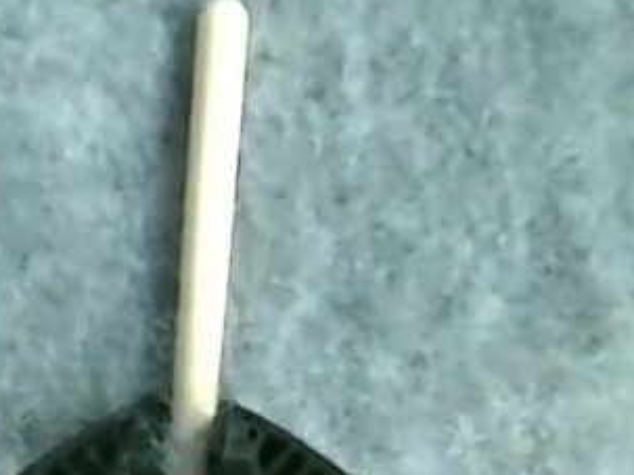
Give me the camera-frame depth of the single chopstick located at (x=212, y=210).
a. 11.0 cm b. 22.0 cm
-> a.
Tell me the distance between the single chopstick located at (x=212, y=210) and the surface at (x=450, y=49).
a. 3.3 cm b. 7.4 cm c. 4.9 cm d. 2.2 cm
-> a.
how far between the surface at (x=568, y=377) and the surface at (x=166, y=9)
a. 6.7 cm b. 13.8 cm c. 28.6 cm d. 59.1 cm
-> a.
